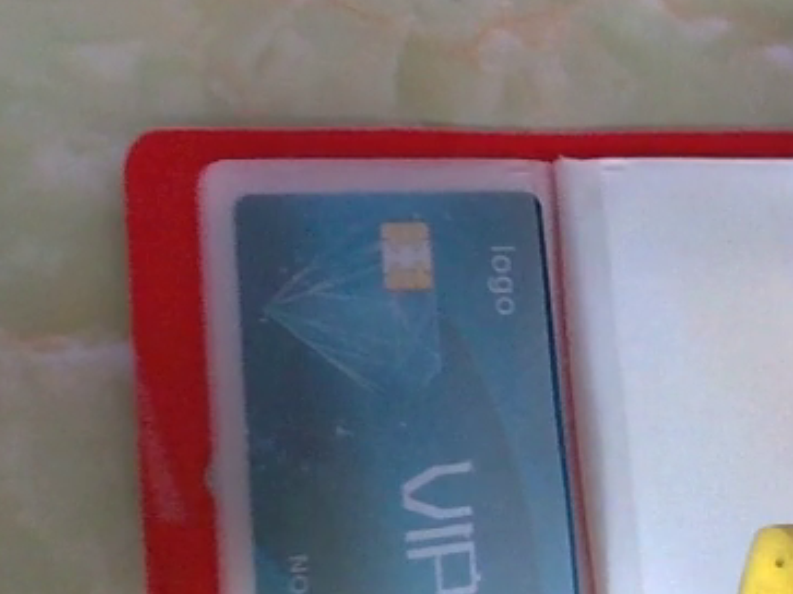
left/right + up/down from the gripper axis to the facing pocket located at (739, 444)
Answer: It's 0.076 m to the right and 0.032 m down.
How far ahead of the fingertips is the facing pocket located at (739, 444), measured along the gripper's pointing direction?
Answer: 0.048 m more.
